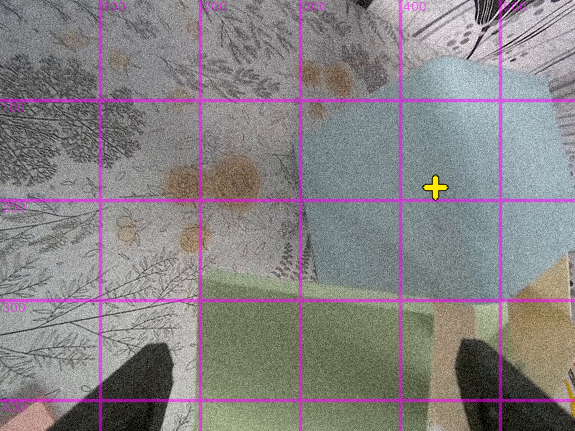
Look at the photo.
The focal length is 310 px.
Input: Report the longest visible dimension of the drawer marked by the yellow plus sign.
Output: 21.5 centimetres
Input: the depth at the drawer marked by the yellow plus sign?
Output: 17.6 centimetres
